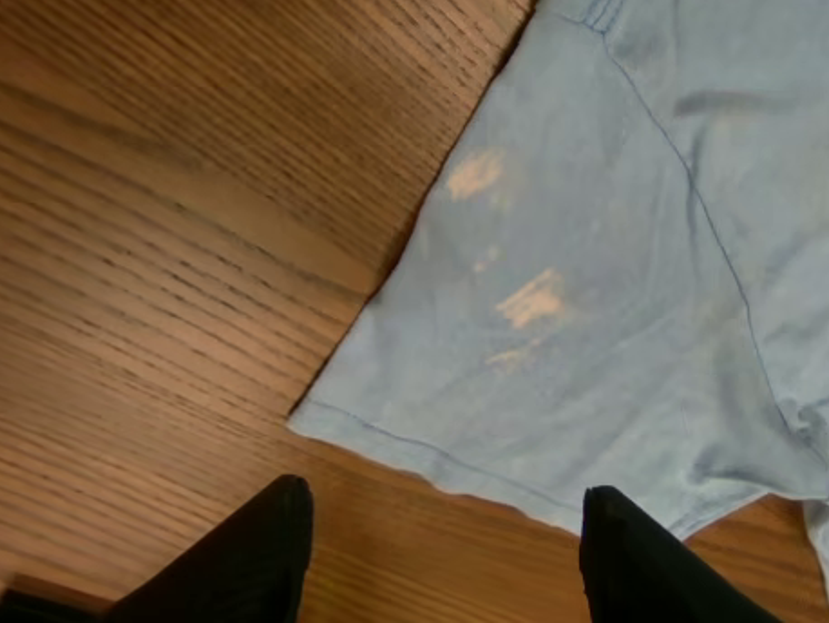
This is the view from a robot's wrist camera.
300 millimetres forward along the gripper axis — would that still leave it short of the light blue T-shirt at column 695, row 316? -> No
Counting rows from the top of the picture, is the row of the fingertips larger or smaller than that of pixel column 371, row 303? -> Larger
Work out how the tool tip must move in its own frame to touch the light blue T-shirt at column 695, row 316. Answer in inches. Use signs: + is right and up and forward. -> (3.8, -1.4, 5.2)
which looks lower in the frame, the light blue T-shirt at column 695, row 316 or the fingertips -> The fingertips
